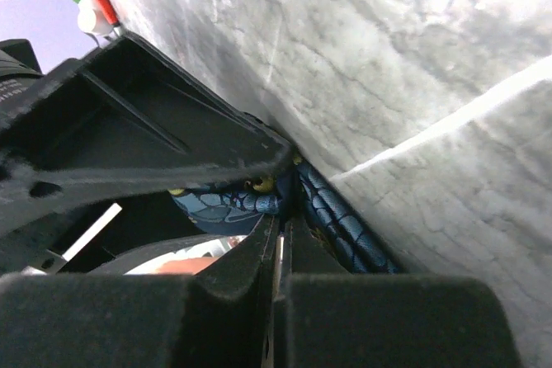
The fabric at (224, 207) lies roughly 1 inch from the fingertips.
